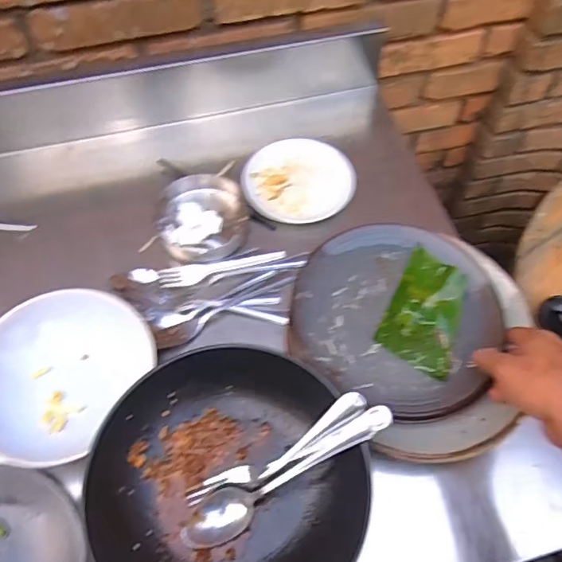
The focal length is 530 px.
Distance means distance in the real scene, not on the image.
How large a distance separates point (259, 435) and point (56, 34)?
1.735ft

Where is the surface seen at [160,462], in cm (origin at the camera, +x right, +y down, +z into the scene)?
(-11.3, 16.9, 49.4)

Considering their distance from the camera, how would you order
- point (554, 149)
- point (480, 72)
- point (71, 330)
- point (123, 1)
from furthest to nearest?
point (554, 149) → point (480, 72) → point (123, 1) → point (71, 330)

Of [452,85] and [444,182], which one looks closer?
[452,85]

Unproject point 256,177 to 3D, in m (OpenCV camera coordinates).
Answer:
(-0.033, -0.141, 0.716)

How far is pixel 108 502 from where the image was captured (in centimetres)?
45.5

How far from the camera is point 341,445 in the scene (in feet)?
1.523

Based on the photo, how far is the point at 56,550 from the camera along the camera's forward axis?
48.3 cm

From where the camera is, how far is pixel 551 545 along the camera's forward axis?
49.2 centimetres

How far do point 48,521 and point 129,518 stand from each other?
0.098 metres

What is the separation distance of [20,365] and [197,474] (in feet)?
0.722

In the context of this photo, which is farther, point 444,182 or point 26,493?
point 444,182

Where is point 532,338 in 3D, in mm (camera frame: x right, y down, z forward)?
(220, 50, 461)

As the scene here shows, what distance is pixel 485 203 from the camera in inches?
45.23

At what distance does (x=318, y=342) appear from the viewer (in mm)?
551

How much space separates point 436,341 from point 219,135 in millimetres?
463

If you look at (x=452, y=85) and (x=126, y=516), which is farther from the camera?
(x=452, y=85)

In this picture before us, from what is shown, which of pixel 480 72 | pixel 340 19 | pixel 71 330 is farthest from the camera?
pixel 480 72

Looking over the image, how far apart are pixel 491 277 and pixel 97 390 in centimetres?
45.1

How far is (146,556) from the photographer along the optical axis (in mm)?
450

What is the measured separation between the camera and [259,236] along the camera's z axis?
2.227 ft

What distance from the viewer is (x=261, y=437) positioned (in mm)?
511

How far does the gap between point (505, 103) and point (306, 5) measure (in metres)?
0.415
